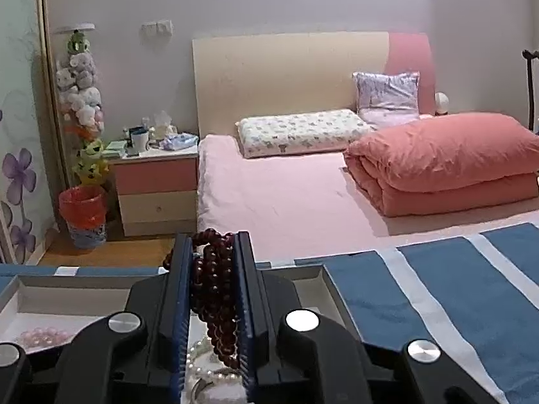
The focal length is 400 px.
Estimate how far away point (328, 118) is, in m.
2.086
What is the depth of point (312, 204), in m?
1.325
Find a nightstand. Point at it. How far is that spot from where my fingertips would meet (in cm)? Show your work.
Where the fingertips would meet: at (216, 255), depth: about 12.9 cm
Nightstand: at (157, 182), depth: about 204.8 cm
Forward = object depth - fingertip depth = 204.8 - 12.9 = 191.9 cm
Right of the fingertips: about -29.0 cm
Down from the fingertips: about 15.2 cm
Straight-line distance = sqrt(forward^2 + right^2 + down^2) = sqrt(191.9^2 + (-29.0)^2 + 15.2^2) = 194.7 cm
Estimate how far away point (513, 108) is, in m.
2.320
